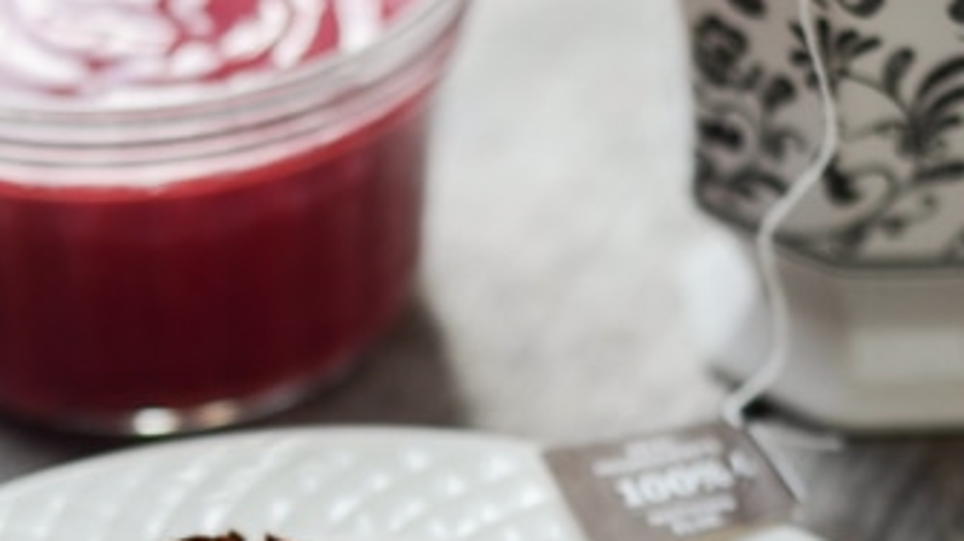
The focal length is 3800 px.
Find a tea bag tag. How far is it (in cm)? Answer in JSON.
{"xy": [669, 490], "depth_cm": 47.3}
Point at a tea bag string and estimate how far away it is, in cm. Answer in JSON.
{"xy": [798, 182], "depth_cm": 49.4}
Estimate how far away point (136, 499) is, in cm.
47.5
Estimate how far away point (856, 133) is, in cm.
48.5
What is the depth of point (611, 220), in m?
0.574
